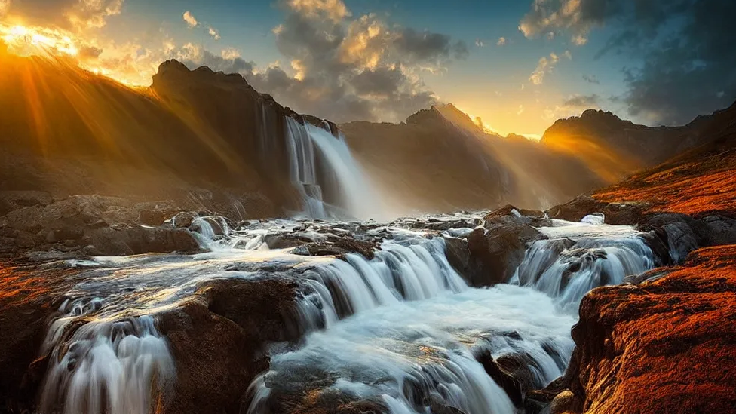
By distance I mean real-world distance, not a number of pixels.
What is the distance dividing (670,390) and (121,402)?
26.3 ft

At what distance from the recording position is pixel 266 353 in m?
8.89

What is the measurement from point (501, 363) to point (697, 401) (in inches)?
231

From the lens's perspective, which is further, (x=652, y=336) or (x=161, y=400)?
(x=161, y=400)

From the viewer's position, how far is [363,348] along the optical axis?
31.6 feet

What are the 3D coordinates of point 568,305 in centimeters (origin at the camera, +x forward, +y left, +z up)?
(1391, -720, -352)

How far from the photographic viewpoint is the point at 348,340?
402 inches

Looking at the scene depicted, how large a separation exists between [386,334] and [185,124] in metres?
44.0

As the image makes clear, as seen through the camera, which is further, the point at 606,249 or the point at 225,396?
the point at 606,249

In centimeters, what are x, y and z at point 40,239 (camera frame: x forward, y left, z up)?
(1706, 1418, -141)

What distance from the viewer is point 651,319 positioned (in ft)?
17.4

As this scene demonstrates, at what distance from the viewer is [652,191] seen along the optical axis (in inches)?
1531

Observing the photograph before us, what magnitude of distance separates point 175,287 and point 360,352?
18.7ft

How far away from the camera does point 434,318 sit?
12.8 m

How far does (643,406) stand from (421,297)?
1164cm

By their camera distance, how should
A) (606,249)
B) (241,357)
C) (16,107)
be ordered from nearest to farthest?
(241,357), (606,249), (16,107)

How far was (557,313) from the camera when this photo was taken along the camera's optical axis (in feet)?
44.5

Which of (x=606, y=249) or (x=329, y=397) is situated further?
(x=606, y=249)

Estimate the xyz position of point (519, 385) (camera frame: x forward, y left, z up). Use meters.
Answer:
(8.43, -3.29, -3.89)

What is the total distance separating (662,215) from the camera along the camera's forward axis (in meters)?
18.1

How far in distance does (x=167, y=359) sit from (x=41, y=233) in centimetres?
1479

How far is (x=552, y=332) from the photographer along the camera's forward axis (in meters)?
11.6

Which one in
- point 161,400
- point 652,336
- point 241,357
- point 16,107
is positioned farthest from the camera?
point 16,107
